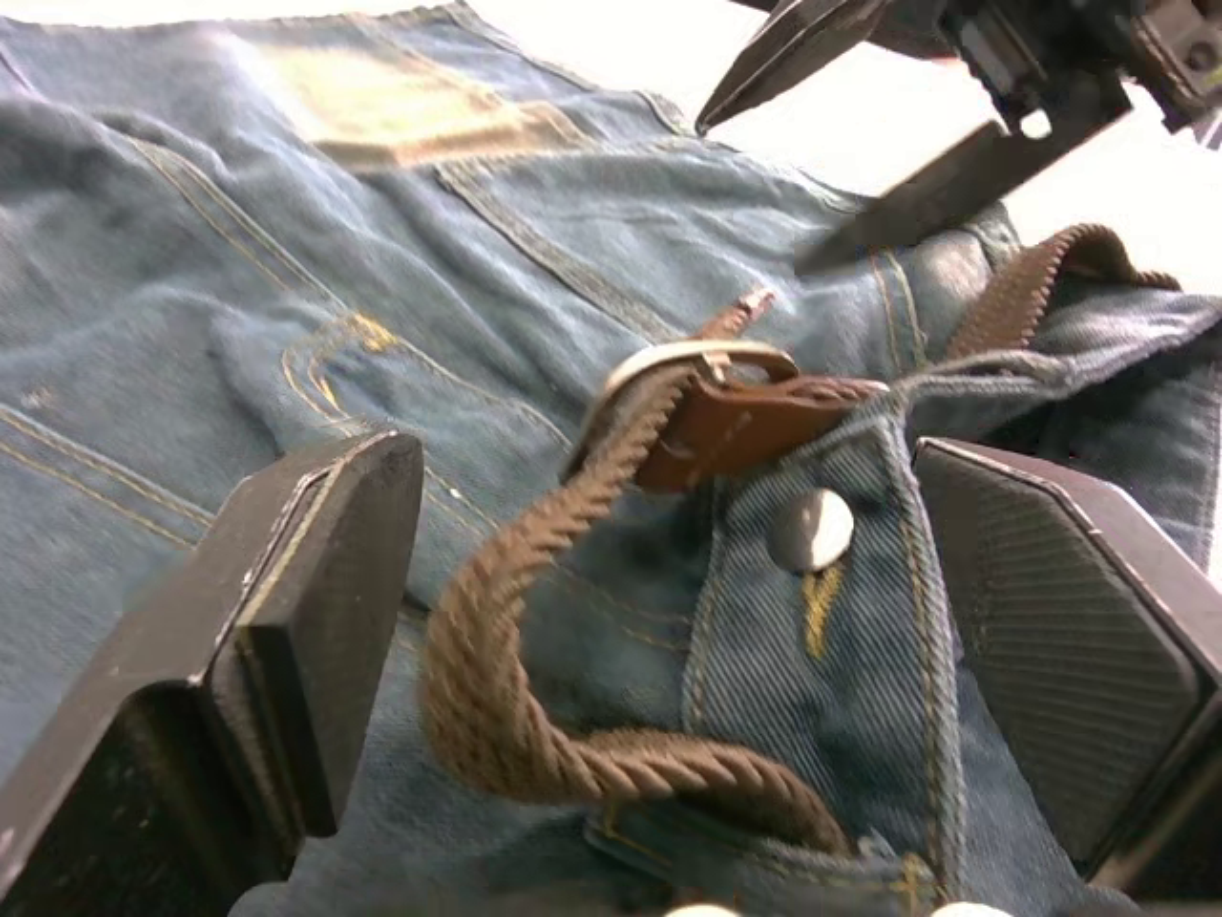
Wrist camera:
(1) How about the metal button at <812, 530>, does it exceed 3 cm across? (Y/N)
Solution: N
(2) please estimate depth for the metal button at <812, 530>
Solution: 14.4 cm
